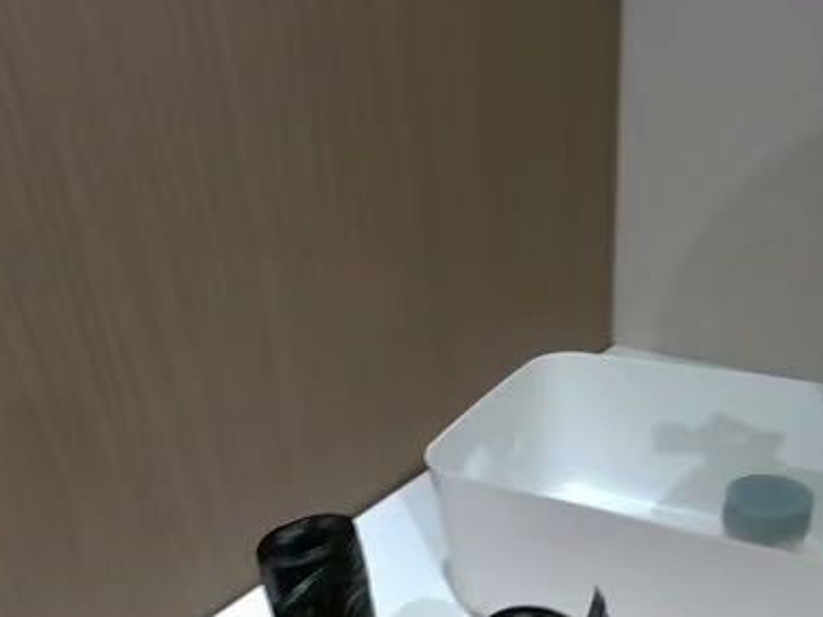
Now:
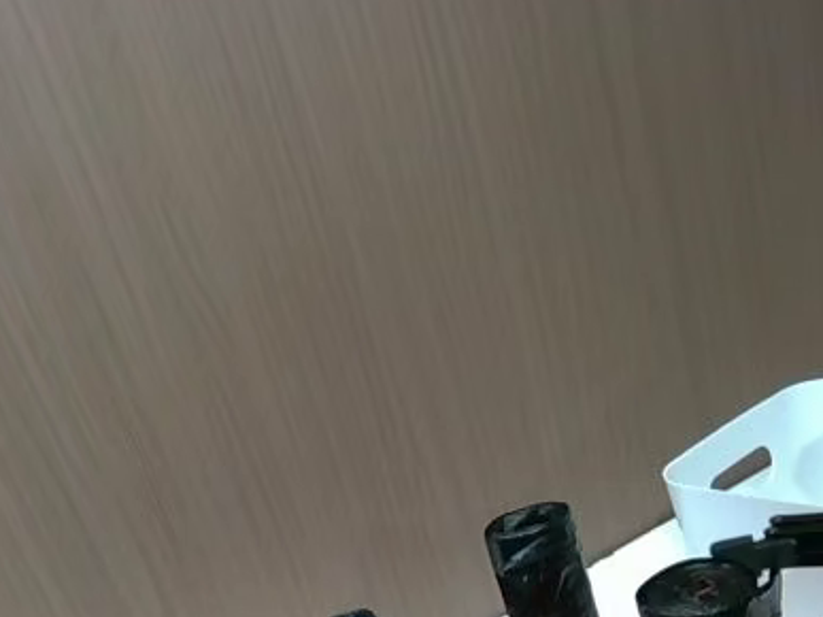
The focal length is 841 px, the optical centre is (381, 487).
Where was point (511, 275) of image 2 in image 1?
[258, 216]
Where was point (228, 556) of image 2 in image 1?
out of view
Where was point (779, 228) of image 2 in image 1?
[520, 184]
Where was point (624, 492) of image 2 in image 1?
[365, 456]
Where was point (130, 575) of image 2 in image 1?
out of view
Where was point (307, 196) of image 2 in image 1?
[2, 92]
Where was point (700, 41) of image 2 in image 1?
out of view
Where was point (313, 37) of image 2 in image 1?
out of view
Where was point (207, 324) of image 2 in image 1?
out of view
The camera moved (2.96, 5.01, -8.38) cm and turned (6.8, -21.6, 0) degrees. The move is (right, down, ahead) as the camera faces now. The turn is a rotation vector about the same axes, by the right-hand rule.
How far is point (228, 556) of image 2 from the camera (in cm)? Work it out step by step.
Same point in image 1: out of view, so can't triangulate
Depth by eye ≈ 56.7 cm
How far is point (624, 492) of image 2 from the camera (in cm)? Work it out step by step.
Same point in image 1: (365, 456)
Lens distortion: small
Without the rotation = (365, 456) rotated by (-6.8, 21.6, 0) degrees = (696, 559)
Disparity in x = 696 - 624 = 72 px
Pixels from centre = 696 - 381 = 315 px
Depth = (focal length * move right - pixels from centre * move ahead) / disparity = (841 * 2.96 - 315 * (-8.38)) / 72 = (2489.36 - (-2639.7)) / 72 = 5129.06 / 72 = 71.2 cm
